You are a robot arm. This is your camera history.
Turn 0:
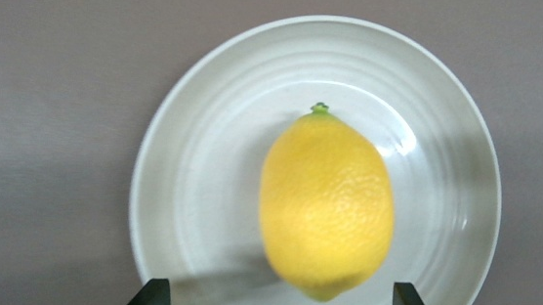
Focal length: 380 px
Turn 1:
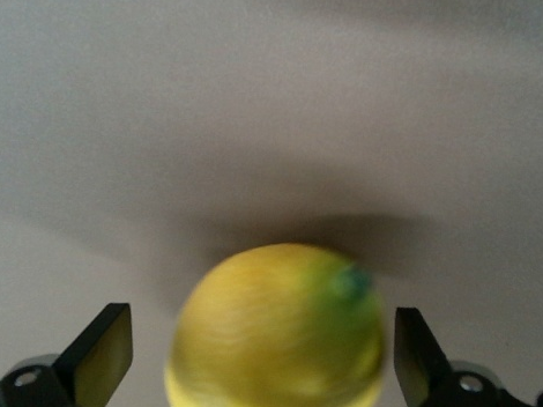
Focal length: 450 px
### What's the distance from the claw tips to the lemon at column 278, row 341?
Estimated at 4.6 cm.

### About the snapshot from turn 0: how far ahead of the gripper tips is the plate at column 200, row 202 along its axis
3.3 cm forward.

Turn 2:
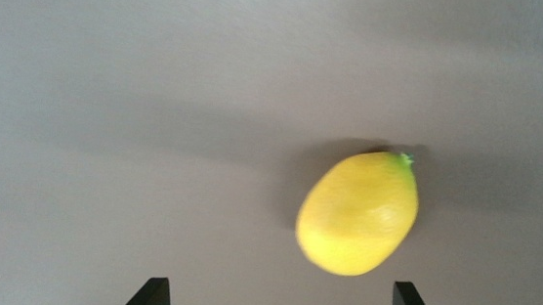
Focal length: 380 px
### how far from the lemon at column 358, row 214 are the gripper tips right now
The lemon at column 358, row 214 is 7.2 cm away.

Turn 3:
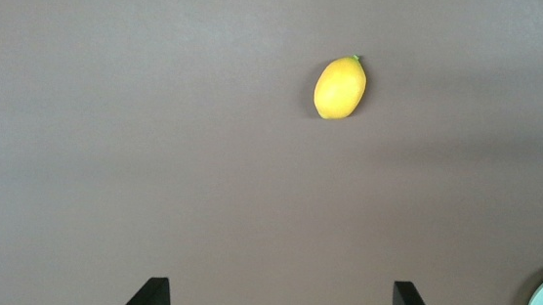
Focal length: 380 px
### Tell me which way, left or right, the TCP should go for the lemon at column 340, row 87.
Right, that's it.

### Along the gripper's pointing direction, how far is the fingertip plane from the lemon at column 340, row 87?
About 34.2 cm.

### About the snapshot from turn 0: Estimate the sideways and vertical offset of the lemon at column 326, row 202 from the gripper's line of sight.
Slide 1.8 cm right and 4.6 cm up.

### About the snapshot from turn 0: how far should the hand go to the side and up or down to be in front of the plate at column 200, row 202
The move is 4.4 cm left and 3.6 cm up.

